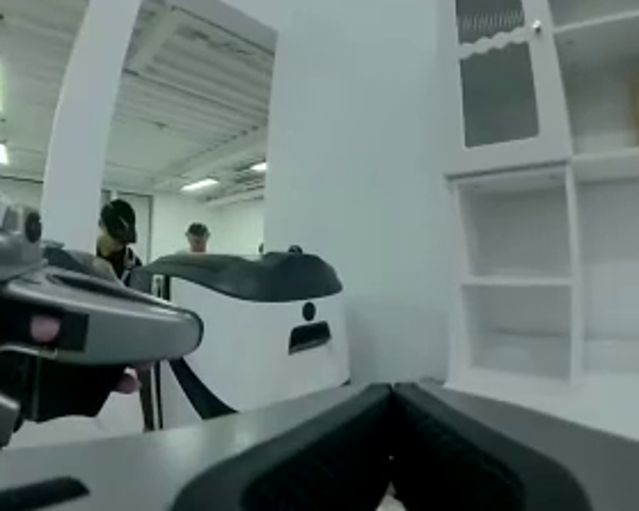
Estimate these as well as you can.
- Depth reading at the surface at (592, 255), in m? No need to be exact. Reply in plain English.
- The camera is 0.7 metres from the surface at (592, 255).
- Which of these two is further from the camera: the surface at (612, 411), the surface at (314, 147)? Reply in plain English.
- The surface at (314, 147), by depth.
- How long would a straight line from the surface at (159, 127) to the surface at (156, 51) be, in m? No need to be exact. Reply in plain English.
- approx 1.9 metres
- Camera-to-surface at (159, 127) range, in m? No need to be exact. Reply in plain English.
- 4.1 metres or so.
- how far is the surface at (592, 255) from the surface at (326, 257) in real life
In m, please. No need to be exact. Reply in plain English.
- Roughly 1.0 metres.
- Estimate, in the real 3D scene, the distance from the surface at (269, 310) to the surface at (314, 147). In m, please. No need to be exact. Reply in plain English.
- I'd say 0.9 metres.
